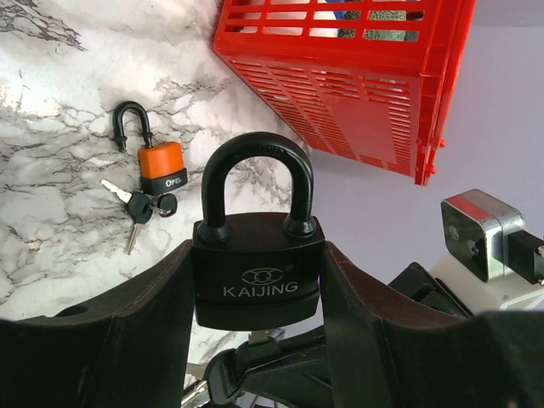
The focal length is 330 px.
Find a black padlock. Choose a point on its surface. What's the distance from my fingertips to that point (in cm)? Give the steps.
Where the fingertips would meet: at (260, 250), depth ~ 14.9 cm
Black padlock: at (256, 259), depth ~ 12.6 cm
Ahead = object depth - fingertip depth = 12.6 - 14.9 = -2.3 cm
Right of the fingertips ~ 0.0 cm
Down from the fingertips ~ 0.1 cm
Distance = sqrt(ahead**2 + right**2 + down**2) = sqrt((-2.3)**2 + 0.0**2 + 0.1**2) = 2.3 cm
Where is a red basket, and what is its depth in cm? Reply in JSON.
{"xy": [365, 99], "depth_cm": 33.3}
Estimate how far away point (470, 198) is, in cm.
19.5
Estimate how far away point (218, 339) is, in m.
0.527
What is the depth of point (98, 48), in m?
0.245
